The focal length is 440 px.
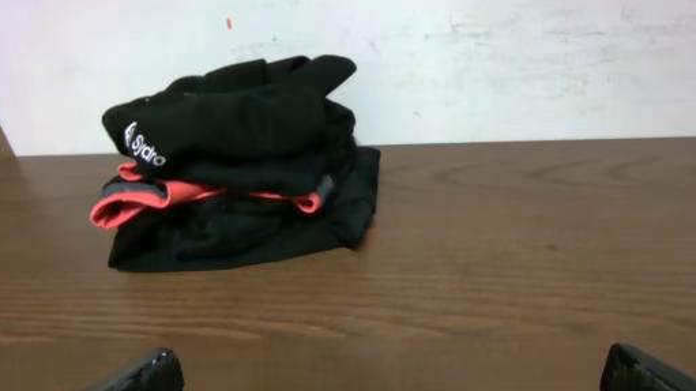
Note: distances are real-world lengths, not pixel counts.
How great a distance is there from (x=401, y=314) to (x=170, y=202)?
20.4cm

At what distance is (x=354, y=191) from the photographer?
0.442 meters

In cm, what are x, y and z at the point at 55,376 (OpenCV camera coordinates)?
(-20.1, 12.5, 31.4)

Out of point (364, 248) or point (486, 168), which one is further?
point (486, 168)

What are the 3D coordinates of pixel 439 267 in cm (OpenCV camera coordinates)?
(8.0, 6.3, 37.8)

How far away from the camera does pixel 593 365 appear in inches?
10.84

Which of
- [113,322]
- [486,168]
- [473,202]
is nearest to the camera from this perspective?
[113,322]

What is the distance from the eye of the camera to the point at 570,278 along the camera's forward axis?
0.351m

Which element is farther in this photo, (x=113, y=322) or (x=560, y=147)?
(x=560, y=147)

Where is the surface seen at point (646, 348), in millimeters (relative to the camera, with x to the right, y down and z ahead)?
(205, 105, 282)

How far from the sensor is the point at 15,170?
0.636 m

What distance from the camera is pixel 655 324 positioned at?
11.77 inches

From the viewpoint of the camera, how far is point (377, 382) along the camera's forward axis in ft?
0.927

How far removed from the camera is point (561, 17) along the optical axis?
520 millimetres

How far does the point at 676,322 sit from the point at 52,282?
51.2 centimetres

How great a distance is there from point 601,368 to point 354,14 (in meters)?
0.457

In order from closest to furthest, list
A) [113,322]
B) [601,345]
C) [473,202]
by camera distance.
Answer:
[601,345], [113,322], [473,202]

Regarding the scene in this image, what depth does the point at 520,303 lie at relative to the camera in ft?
1.091

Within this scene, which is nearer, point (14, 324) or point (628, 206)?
point (14, 324)

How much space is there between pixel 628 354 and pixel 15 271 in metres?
0.500

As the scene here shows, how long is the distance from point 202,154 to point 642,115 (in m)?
0.554

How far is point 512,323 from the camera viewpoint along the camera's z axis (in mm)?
315

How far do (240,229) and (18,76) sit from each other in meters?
0.458
